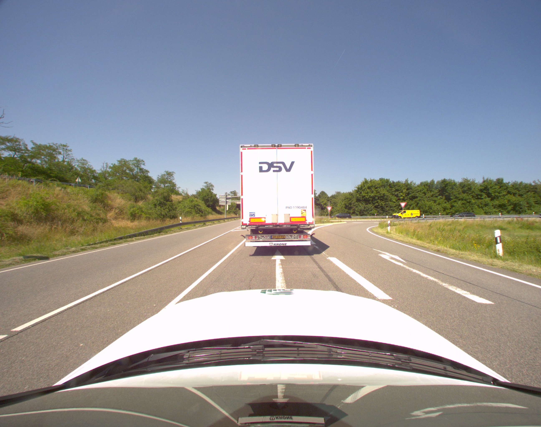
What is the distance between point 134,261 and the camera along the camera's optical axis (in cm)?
678

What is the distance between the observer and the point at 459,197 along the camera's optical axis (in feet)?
170

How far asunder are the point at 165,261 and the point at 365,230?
17.3 metres

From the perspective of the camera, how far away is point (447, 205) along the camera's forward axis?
48465 millimetres

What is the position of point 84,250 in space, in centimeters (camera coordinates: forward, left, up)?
(884, 831, -165)

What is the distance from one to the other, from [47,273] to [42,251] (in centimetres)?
562

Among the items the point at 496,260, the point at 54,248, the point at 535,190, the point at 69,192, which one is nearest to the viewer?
the point at 496,260

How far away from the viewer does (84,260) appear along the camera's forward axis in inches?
277

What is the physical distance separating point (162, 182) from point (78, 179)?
46.5 meters

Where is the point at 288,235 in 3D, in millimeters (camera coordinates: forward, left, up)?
(9518, -673, -1085)

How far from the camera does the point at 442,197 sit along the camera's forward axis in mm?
52491

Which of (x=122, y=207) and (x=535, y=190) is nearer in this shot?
(x=122, y=207)

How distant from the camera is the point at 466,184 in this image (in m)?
52.6

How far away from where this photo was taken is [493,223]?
31.4 m

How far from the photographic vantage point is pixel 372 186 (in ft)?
168

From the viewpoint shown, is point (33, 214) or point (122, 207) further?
point (122, 207)

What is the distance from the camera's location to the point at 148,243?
11073 mm

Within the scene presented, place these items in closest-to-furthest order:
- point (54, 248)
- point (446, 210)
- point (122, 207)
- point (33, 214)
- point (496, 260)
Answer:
1. point (496, 260)
2. point (54, 248)
3. point (33, 214)
4. point (122, 207)
5. point (446, 210)

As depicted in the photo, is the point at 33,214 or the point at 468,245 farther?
the point at 33,214

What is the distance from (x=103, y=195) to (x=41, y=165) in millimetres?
17319

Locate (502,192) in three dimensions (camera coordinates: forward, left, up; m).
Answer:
(49.62, -56.03, 4.69)

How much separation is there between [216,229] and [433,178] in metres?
59.3

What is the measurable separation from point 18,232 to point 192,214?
904 inches
